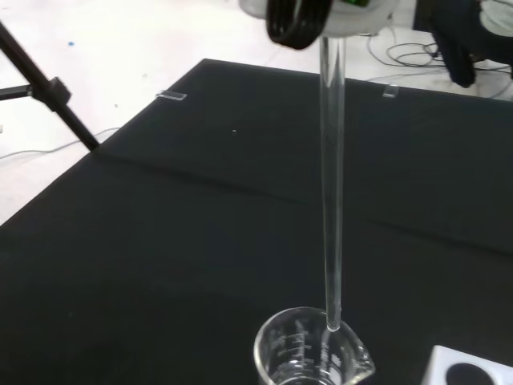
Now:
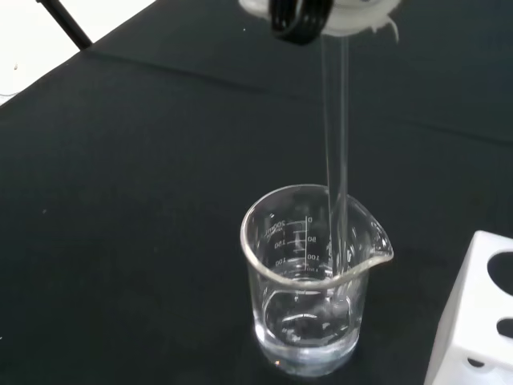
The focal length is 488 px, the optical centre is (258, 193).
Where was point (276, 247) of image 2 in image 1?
[279, 354]
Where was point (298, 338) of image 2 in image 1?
out of view
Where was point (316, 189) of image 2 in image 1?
[314, 311]
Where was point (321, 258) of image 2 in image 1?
[315, 361]
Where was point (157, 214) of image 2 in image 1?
[169, 314]
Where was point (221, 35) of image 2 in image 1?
[215, 138]
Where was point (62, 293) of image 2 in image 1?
out of view
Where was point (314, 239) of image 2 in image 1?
[309, 347]
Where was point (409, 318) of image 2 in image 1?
out of view
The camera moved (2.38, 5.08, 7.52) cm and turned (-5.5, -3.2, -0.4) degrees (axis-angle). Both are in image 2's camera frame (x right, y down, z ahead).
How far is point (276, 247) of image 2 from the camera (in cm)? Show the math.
In image 1: (279, 354)
Lens distortion: small
Corrected for the turn = (279, 354) rotated by (5.5, 3.2, 0.4) degrees = (305, 304)
Disparity in y = 304 - 247 = 57 px
Pixels from centre = 304 - 193 = 111 px
Depth = (focal length * move down - pixels from centre * move ahead) / disparity = (488 * 5.08 - 111 * 7.52) / 57 = (2479.04 - 834.72) / 57 = 1644.32 / 57 = 28.8 cm
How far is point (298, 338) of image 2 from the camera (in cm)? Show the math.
In image 1: out of view, so can't triangulate
Depth by eye: about 26.1 cm
